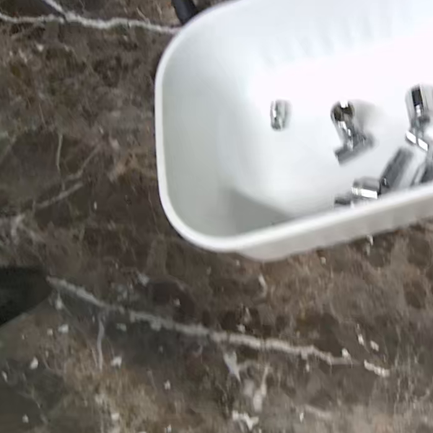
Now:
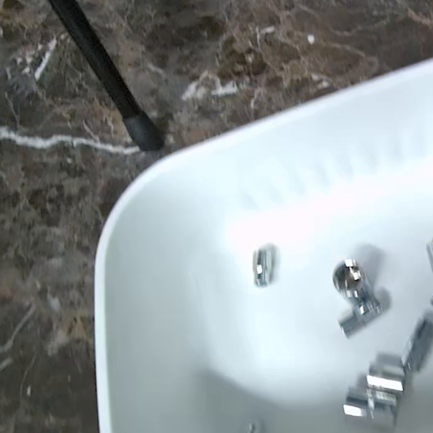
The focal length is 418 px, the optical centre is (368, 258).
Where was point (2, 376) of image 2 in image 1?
[75, 195]
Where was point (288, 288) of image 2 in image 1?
[297, 132]
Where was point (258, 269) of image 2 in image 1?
[274, 115]
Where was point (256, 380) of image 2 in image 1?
[269, 195]
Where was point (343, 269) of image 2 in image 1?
[338, 108]
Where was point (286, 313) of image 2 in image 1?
[294, 148]
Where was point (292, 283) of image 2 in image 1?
[300, 128]
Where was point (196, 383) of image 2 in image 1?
[224, 195]
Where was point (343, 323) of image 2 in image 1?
[337, 152]
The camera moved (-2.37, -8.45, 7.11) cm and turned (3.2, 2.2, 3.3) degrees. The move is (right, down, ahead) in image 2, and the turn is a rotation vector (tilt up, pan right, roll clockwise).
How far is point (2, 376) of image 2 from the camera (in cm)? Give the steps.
Match in image 1: (75, 195)
Lens distortion: small, but non-square pixels can throw off triangulation
Depth ≈ 26.3 cm
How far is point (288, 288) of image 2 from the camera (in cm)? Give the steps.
Match in image 1: (297, 132)
Lens distortion: small, but non-square pixels can throw off triangulation
Depth ≈ 24.5 cm
